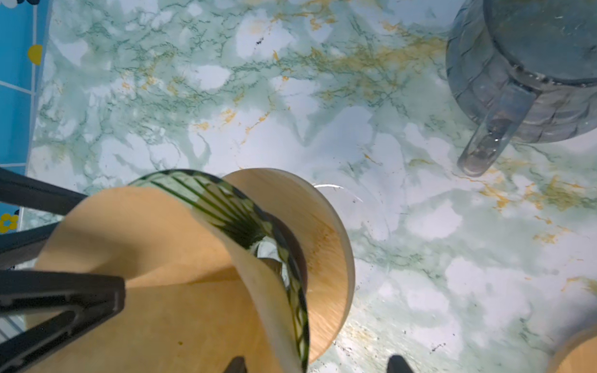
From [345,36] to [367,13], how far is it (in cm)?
2.3

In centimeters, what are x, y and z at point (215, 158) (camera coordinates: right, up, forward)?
(-8.2, 2.6, 33.1)

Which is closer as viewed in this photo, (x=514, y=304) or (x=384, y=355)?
(x=514, y=304)

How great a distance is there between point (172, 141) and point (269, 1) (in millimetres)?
167

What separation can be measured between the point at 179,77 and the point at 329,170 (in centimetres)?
19.2

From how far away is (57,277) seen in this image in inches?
4.17

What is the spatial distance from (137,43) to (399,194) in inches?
12.80

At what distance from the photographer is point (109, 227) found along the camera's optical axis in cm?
12.2

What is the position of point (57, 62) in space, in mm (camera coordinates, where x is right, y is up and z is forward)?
(-310, 150, 437)

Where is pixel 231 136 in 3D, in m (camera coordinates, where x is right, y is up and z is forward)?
(-0.064, 0.046, 0.321)

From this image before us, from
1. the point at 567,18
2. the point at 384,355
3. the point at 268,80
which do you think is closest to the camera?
the point at 567,18

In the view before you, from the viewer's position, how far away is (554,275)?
0.209 meters

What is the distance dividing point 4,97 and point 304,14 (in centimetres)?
48.6

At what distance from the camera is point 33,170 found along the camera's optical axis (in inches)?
18.64

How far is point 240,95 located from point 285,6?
8.4 cm

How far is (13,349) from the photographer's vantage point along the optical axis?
0.109 m

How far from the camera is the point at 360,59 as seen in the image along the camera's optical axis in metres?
0.261

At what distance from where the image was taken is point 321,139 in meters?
0.279

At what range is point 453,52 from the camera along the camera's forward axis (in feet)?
0.671

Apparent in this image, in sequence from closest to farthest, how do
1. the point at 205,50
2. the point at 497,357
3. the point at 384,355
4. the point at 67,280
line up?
the point at 67,280 < the point at 497,357 < the point at 384,355 < the point at 205,50

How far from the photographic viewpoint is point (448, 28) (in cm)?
23.1

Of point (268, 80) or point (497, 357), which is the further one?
point (268, 80)
